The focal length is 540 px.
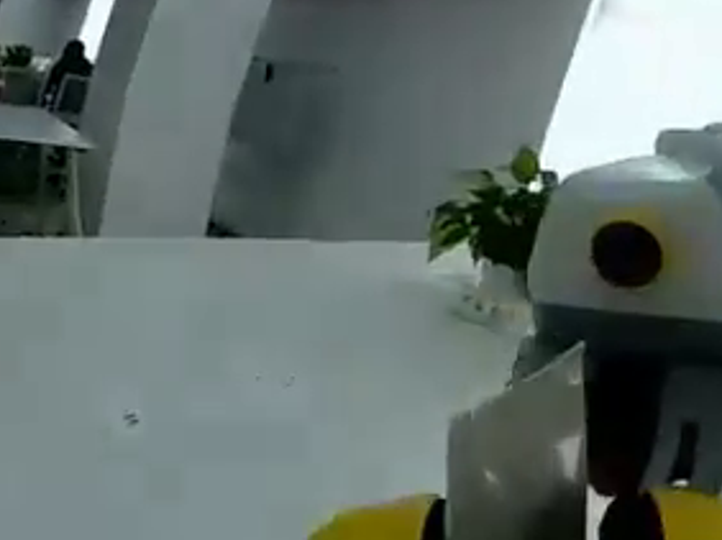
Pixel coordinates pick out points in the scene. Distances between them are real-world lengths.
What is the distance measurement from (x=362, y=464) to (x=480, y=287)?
26.07 inches

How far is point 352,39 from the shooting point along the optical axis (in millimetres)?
3171

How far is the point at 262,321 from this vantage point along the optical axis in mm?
855

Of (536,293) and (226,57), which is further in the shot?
(226,57)

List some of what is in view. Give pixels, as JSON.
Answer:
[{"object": "table", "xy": [78, 474]}]

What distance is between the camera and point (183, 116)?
8.863 ft

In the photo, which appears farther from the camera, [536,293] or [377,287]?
[377,287]

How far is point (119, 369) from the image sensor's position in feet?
1.952

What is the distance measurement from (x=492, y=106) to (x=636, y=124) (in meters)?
0.749

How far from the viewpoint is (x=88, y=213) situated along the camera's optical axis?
2642 millimetres

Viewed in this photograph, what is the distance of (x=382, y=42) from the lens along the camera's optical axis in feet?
9.974

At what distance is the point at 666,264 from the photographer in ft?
0.477

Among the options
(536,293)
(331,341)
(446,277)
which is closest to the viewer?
(536,293)

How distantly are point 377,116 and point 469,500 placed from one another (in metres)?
3.104

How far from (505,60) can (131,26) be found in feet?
6.534

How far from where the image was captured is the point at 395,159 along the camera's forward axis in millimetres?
2981

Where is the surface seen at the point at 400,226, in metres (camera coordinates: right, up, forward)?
(0.217, 0.237, 2.969)

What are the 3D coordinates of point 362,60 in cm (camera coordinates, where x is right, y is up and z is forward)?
(-4.6, 125.2, 312.2)
